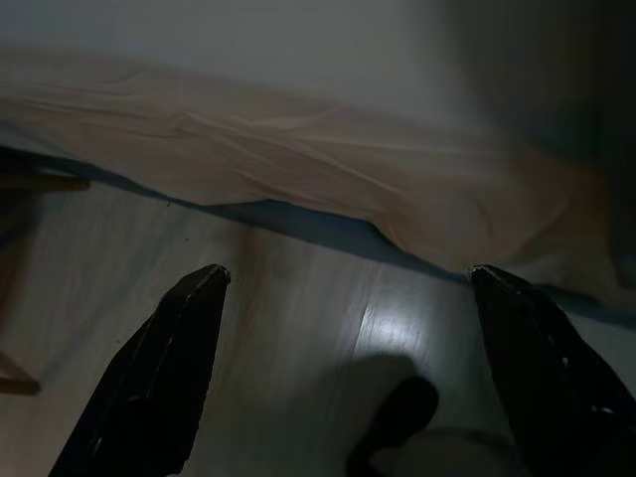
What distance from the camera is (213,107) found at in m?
0.287

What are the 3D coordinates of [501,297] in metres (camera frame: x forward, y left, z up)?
(0.095, -0.042, -0.014)

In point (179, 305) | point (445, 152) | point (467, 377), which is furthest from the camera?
point (467, 377)

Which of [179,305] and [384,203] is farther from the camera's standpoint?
[384,203]

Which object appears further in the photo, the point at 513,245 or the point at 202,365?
the point at 513,245

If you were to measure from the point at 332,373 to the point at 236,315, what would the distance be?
0.598ft

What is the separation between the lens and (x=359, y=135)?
27.0 centimetres

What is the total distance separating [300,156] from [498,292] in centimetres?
22.4

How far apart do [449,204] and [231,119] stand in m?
0.172

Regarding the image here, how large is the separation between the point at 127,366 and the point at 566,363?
77mm

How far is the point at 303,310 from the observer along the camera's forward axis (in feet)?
2.166

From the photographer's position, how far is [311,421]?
2.053ft

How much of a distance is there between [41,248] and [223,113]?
0.677m

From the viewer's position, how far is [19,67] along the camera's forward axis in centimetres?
31.4

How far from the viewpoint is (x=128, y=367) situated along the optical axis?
70 mm

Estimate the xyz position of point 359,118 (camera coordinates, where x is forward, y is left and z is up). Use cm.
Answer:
(26.5, -2.5, 7.7)

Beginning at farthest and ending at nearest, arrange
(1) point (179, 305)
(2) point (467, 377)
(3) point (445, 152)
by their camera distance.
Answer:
(2) point (467, 377) → (3) point (445, 152) → (1) point (179, 305)

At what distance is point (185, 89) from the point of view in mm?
288

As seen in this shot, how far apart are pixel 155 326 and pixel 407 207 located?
0.902 ft

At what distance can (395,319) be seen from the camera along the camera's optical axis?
25.30 inches

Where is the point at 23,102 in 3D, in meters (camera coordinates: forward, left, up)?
(0.337, 0.249, 0.112)

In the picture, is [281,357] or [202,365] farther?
[281,357]

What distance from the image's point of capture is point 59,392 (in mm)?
690
